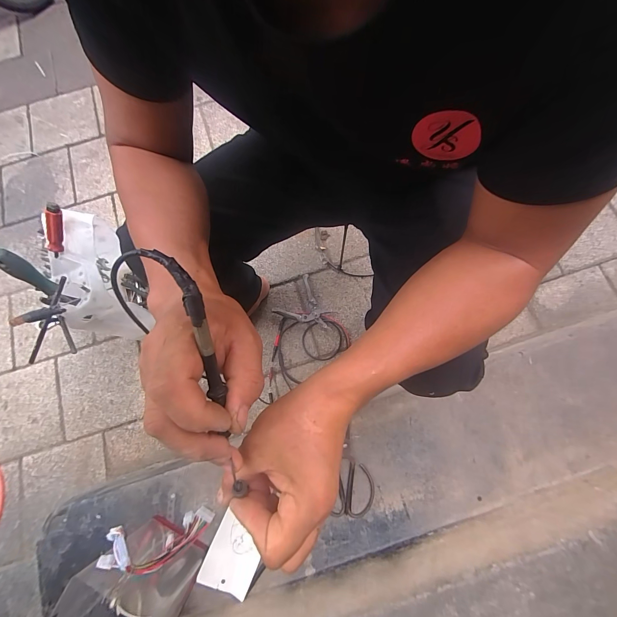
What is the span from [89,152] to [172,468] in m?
1.094

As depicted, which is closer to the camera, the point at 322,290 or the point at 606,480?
the point at 606,480

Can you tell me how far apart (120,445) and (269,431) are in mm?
795

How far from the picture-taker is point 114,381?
33.27 inches

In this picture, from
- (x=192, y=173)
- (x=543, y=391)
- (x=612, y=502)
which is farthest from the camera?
(x=543, y=391)

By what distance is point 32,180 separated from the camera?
1.014 meters

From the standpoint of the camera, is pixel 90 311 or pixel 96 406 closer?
pixel 90 311

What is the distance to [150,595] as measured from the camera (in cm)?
49.8

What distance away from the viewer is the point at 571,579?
412mm

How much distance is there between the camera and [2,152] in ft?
3.444

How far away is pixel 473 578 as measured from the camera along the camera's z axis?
0.425 metres

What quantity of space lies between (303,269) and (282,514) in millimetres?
737

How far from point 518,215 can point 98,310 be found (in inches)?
28.16

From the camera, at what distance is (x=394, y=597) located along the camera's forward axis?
440 millimetres

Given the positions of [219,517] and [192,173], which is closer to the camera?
[192,173]

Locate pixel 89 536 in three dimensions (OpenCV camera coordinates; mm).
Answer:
(-444, 464, 589)

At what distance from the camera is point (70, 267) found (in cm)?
57.5

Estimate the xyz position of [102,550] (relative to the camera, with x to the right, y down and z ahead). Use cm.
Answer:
(-41.0, 48.1, 57.8)

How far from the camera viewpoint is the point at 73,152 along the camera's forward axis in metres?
1.031

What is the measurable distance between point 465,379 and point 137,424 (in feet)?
2.794

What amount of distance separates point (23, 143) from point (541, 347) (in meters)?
1.728

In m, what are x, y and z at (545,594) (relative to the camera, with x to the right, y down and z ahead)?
(0.336, 0.405, 0.412)

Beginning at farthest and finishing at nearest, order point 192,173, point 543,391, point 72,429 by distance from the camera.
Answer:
point 72,429
point 543,391
point 192,173
